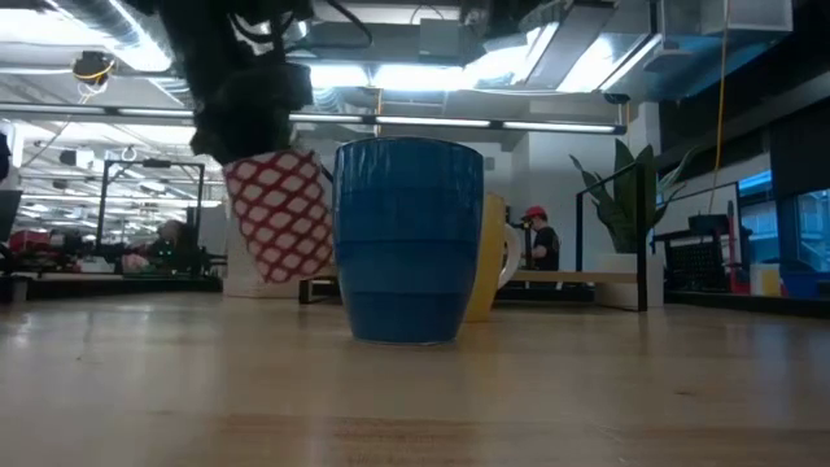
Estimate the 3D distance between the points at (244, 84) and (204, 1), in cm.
11.6
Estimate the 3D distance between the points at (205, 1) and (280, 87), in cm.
12.0
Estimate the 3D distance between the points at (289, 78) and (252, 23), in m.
0.101
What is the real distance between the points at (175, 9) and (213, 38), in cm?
3.5
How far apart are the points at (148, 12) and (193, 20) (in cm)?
7.2
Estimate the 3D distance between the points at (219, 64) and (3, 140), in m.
0.237
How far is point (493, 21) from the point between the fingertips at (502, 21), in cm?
1.6
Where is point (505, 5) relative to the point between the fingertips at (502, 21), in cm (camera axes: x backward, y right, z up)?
-1.7, 0.6, 2.5
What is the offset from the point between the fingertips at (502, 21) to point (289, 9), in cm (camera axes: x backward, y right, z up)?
5.5, -20.5, -1.7
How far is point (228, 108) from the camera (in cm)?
31.9
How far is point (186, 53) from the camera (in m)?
0.355
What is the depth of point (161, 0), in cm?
35.7
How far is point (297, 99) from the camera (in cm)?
43.1
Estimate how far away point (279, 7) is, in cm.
37.7
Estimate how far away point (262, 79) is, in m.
0.320
